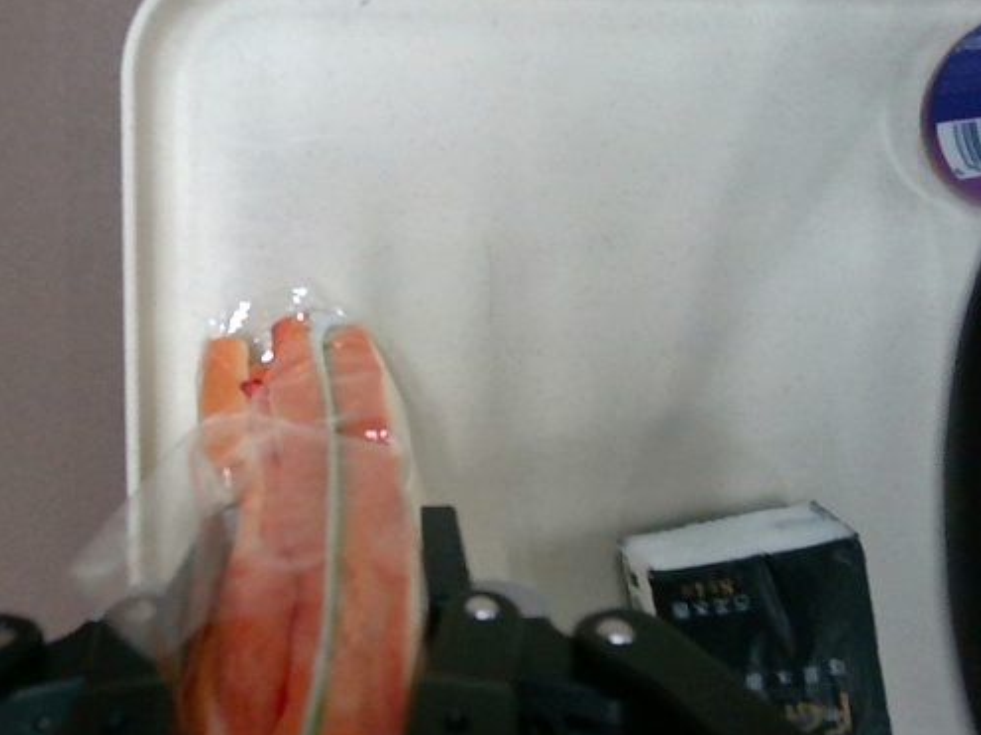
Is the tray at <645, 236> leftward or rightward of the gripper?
Right
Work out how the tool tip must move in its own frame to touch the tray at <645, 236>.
7.6 cm to the right, 5.8 cm up and 5.1 cm forward
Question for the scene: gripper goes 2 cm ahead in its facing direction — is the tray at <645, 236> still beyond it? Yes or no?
Yes
